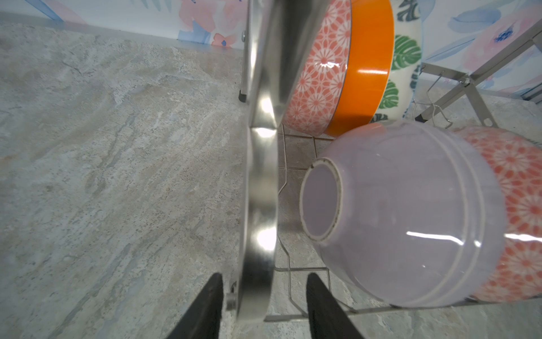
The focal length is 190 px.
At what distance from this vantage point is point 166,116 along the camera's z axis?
23.8 cm

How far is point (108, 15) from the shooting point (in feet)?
0.92

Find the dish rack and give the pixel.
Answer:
(261, 175)

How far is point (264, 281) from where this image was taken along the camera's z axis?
63 millimetres

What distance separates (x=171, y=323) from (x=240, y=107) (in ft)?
0.77

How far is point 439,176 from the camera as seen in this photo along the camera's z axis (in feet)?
0.28

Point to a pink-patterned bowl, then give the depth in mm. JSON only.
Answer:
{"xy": [319, 74], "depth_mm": 126}

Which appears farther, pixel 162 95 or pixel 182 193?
pixel 162 95

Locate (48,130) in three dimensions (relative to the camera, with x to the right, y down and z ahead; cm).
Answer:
(-23.4, -4.4, 20.4)

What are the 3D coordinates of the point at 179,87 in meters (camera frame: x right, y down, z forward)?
(-0.119, -0.110, 0.259)

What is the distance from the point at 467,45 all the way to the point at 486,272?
0.49 m

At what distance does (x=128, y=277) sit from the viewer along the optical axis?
170 mm

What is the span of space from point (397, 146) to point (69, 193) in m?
0.28

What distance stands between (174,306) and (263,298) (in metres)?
0.15

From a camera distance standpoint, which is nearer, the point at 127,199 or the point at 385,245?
the point at 385,245

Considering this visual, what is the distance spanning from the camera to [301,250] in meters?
0.21

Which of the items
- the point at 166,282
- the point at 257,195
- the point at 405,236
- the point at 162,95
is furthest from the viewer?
the point at 162,95

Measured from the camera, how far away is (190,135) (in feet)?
0.77

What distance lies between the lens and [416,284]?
86mm
